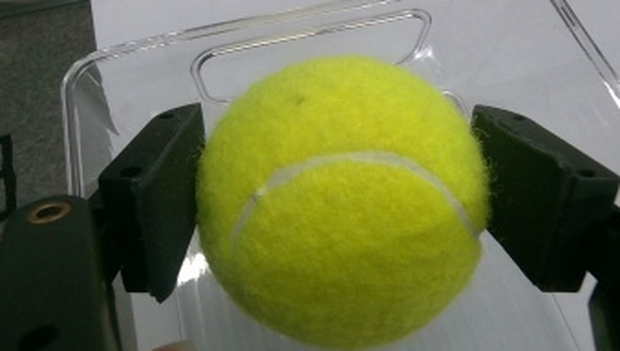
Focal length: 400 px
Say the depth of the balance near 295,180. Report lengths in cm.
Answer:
no balance in this image
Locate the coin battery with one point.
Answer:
coin battery not visible
